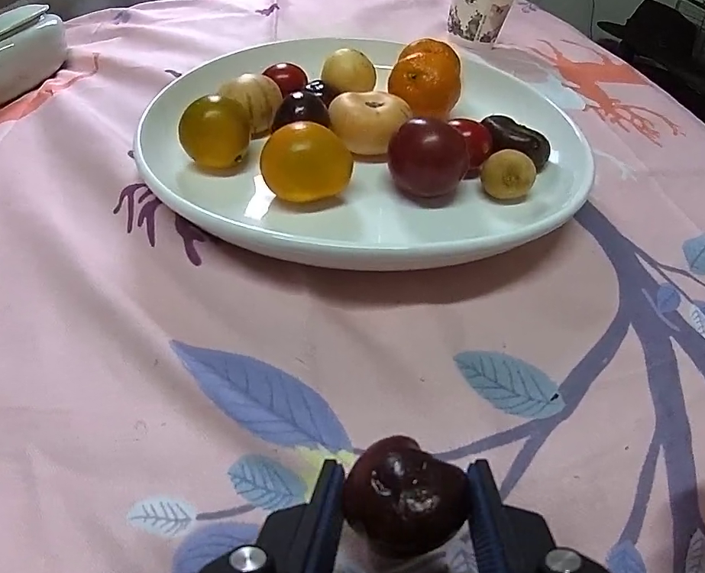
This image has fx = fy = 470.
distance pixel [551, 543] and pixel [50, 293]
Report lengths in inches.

approx. 8.7 inches

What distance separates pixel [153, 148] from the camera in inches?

approx. 8.8 inches

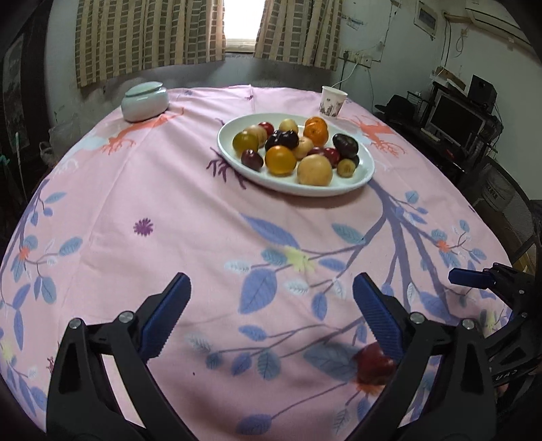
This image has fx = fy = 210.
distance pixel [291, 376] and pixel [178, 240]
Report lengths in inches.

approx. 6.5 inches

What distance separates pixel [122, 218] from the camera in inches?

approx. 8.1 inches

